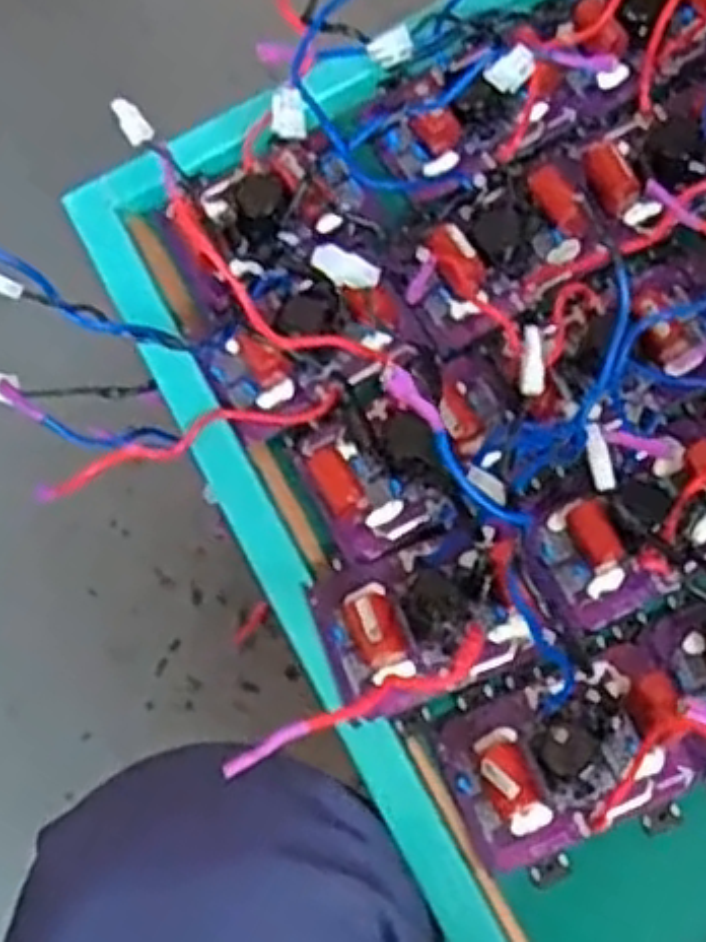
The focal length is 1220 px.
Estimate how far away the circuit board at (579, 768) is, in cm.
49.2
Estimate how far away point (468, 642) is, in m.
0.493
